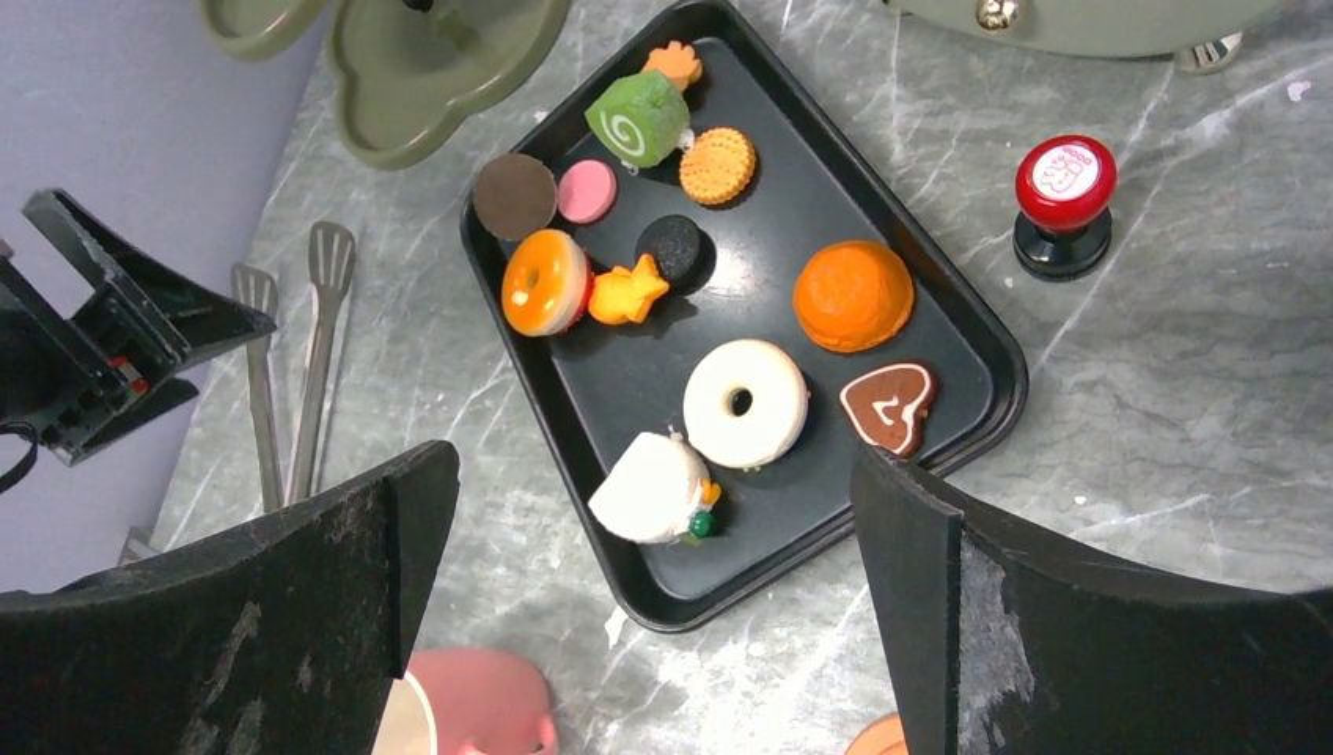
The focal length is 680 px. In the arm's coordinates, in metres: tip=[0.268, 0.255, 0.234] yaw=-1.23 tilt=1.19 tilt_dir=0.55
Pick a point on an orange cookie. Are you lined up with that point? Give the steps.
Orange cookie: at (719, 164)
Spot straight below the gripper: (873, 519)
Gap right in the image ≈ -0.073 m
Gap up in the image ≈ 0.211 m
Image right, in the arm's axes = (cos(yaw), sin(yaw)) = (cos(-1.23), sin(-1.23)) = (0.334, -0.942)
Image up, in the arm's axes = (-sin(yaw), cos(yaw)) = (0.942, 0.334)
Move = gap right * image right + gap up * image up = -0.073 * (0.334, -0.942) + 0.211 * (0.942, 0.334) = (0.174, 0.139) m
Target = tip + move = (0.268, 0.255) + (0.174, 0.139) = (0.442, 0.394) m
Distance to move = sqrt(0.174^2 + 0.139^2) = 0.223 m
Lined up (within 0.02 m)? 0.223 >= 0.02, so no
